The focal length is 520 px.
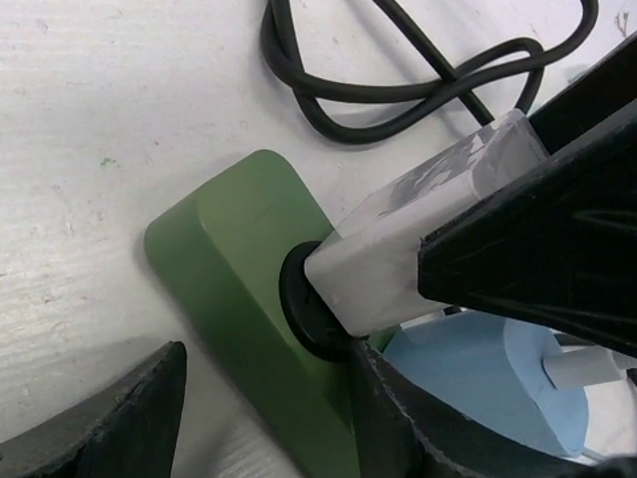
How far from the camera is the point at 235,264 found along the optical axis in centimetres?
13.7

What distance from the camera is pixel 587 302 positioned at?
10.1cm

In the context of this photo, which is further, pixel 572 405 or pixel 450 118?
pixel 450 118

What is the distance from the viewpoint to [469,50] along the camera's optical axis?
0.30 metres

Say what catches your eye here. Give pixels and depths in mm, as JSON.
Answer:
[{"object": "plug", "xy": [393, 264], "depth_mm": 126}, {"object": "socket", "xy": [240, 241], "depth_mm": 140}]

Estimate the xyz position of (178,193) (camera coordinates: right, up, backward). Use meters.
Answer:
(-0.046, 0.015, -0.168)

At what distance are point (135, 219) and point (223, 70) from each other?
0.229ft

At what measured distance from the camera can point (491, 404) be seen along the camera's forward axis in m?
0.13

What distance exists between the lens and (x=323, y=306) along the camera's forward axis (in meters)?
0.15

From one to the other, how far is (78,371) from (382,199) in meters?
0.10

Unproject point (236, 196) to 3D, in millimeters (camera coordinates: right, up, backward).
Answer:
(-23, 12, -145)

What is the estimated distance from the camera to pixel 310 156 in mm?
207

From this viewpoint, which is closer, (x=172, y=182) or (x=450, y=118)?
(x=172, y=182)

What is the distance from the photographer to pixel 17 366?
0.415ft

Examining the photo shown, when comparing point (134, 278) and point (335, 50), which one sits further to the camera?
point (335, 50)

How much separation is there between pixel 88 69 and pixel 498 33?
0.857 ft

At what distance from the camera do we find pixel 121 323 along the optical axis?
0.14 m

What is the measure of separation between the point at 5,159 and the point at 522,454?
143 mm
